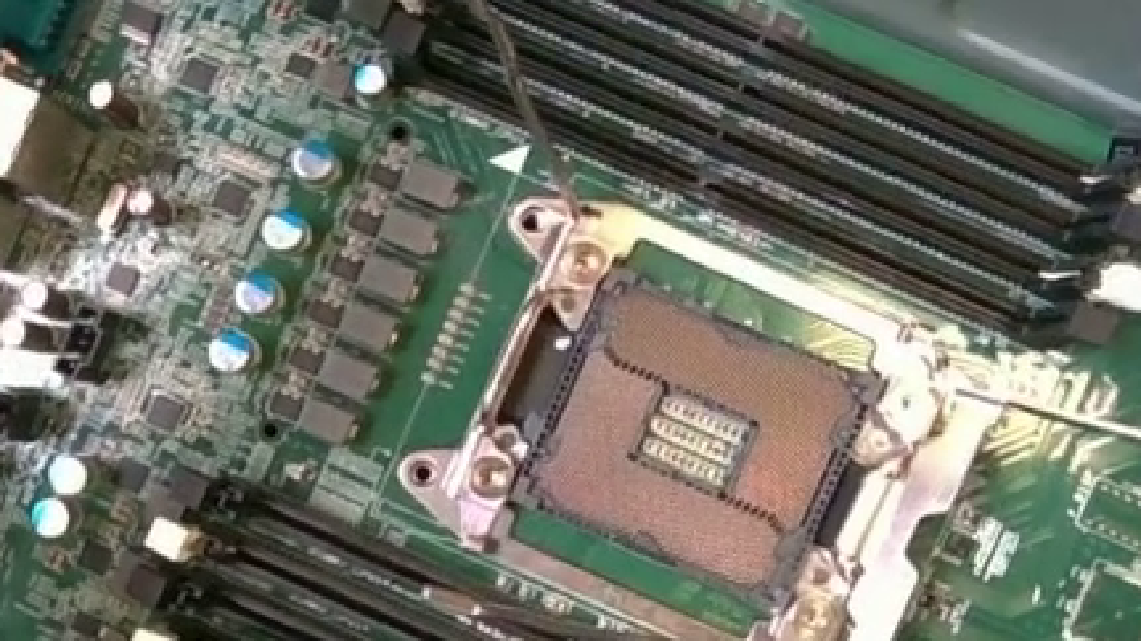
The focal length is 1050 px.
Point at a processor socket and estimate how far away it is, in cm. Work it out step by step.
Location: (697, 435)
Edges: (563, 384), (830, 494)
Apparent span = √((830 - 563)² + (494 - 384)²) = 289 px
Real span ≈ 5.8 cm
Depth = focal length · real span / apparent span = 1050 · 5.8 / 289 = 21.1 cm
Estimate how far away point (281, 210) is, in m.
0.207
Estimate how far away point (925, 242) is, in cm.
20.7
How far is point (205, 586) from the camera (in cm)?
20.7
